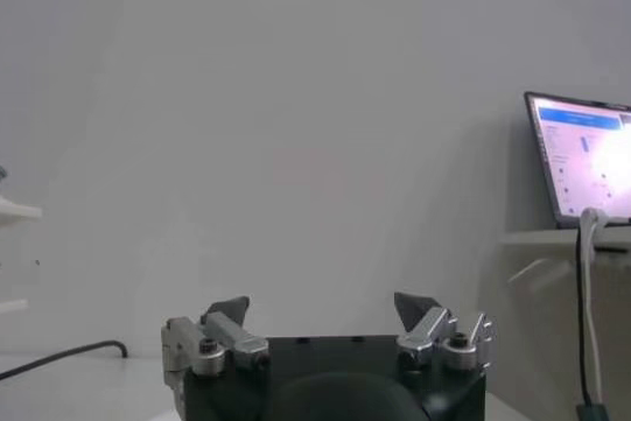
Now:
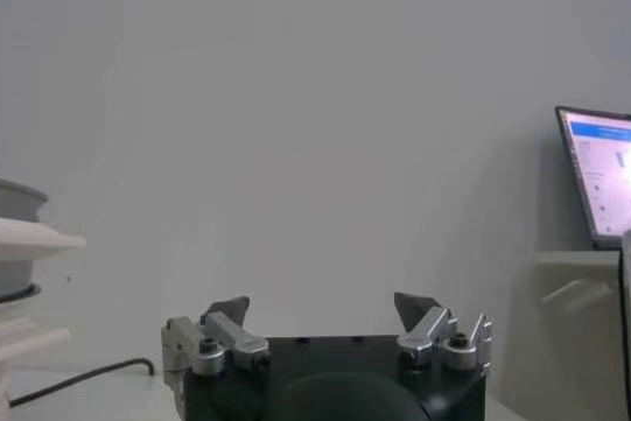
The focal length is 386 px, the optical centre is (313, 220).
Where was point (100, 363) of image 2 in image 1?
[70, 346]
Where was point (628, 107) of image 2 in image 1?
[592, 95]
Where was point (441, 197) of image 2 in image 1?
[413, 180]
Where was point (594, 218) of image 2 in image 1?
[558, 200]
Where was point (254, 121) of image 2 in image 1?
[227, 102]
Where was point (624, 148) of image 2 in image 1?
[589, 133]
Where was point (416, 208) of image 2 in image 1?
[389, 190]
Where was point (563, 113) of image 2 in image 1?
[532, 99]
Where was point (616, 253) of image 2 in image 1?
[575, 231]
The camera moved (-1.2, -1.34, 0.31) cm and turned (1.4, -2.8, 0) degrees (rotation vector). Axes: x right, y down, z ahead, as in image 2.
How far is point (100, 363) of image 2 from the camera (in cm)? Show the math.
Match in image 1: (70, 346)
Lens distortion: small
Without the rotation = (70, 346) rotated by (-1.4, 2.8, 0) degrees = (94, 353)
Shift in y = 353 - 363 = -10 px
Pixels from centre = 353 - 220 = 133 px
Depth = (focal length · move down - pixels from centre · move ahead) / shift = (386 · (-1.34) - 133 · 0.31) / (-10) = (-517.24 - 41.23) / (-10) = -558.47 / (-10) = 55.8 cm
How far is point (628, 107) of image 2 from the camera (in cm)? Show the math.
Match in image 1: (592, 95)
Lens distortion: small
Without the rotation = (592, 95) rotated by (-1.4, 2.8, 0) degrees = (619, 101)
Shift in x = 619 - 628 = -9 px, too small to triangulate
Estimated depth ≈ 69.7 cm
